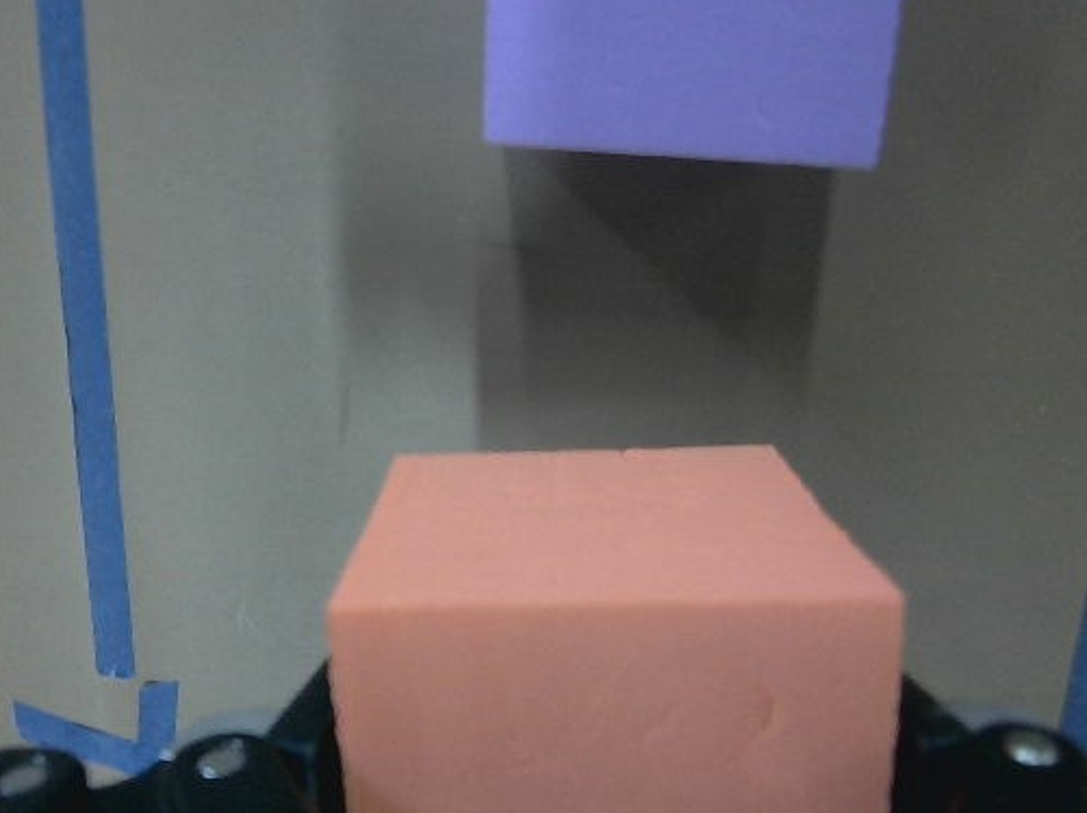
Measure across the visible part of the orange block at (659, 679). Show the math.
Real size ≈ 6.3 cm
Opposite edges: (333, 679), (897, 679)
Apparent size = 897 - 333 = 564 px
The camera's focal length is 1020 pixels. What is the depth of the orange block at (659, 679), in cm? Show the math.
Distance from the camera = focal length · real size / apparent size = 1020 · 6.3 / 564 = 11.4 cm
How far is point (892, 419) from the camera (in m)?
0.228
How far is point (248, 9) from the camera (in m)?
0.208
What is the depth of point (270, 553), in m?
0.244
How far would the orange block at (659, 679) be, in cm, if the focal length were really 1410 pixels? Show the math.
Distance from the camera = focal length · real size / apparent size = 1410 · 6.3 / 564 = 15.8 cm
